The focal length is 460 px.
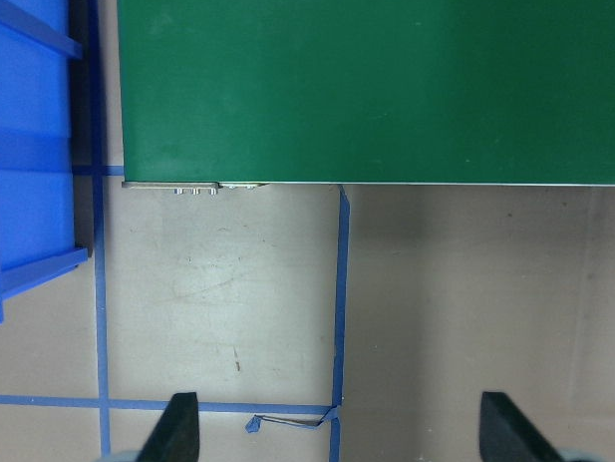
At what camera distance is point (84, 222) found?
0.453 meters

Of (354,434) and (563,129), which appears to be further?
(354,434)

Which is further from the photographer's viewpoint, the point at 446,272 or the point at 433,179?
the point at 446,272

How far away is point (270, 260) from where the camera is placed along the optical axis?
456 millimetres

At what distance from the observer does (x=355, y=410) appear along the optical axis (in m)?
0.474

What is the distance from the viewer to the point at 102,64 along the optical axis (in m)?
0.434

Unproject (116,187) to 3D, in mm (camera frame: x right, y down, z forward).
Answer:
(-186, -43, 449)

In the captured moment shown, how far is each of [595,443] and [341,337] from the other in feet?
0.947

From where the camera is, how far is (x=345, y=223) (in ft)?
1.480

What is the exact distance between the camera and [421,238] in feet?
1.483

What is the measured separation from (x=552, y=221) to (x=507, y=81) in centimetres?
15.9

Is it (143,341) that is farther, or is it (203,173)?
(143,341)

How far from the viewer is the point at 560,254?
1.482 ft

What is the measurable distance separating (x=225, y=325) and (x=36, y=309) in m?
0.192

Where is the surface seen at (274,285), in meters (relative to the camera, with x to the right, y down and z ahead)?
(-0.033, 0.055, 0.459)

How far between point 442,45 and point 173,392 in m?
0.410

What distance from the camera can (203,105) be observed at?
369mm

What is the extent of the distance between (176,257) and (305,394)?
0.190m

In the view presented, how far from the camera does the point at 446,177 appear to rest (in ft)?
1.221

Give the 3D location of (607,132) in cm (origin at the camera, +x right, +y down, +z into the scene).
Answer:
(23.8, -7.8, 36.7)

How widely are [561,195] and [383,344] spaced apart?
0.226 meters
